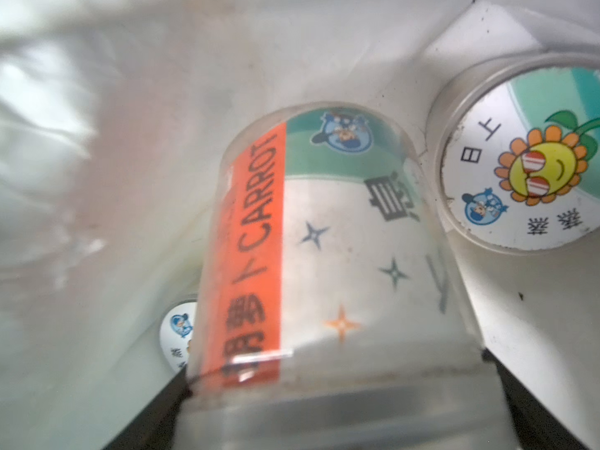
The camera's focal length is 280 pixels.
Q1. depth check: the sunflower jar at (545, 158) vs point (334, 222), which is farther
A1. sunflower jar at (545, 158)

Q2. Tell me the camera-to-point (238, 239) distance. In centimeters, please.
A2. 7.9

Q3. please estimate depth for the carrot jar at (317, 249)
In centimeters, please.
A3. 6.7

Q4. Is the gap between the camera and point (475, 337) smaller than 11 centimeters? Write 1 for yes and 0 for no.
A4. 1

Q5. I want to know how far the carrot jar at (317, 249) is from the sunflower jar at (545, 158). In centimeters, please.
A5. 10.5

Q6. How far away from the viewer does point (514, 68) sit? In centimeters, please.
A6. 9.5

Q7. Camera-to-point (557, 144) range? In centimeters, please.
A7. 9.9

